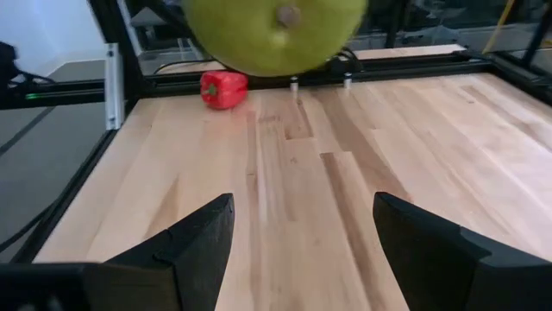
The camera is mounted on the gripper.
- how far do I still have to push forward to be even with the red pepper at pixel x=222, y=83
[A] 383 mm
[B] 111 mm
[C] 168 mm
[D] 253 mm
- A
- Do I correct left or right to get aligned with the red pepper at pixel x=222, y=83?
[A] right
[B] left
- B
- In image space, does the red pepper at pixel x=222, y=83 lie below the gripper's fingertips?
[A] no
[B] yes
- A
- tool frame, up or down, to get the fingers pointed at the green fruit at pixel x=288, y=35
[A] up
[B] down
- A
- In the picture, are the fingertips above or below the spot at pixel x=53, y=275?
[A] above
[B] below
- A
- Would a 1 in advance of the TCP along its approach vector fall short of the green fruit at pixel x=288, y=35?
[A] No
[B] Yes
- B
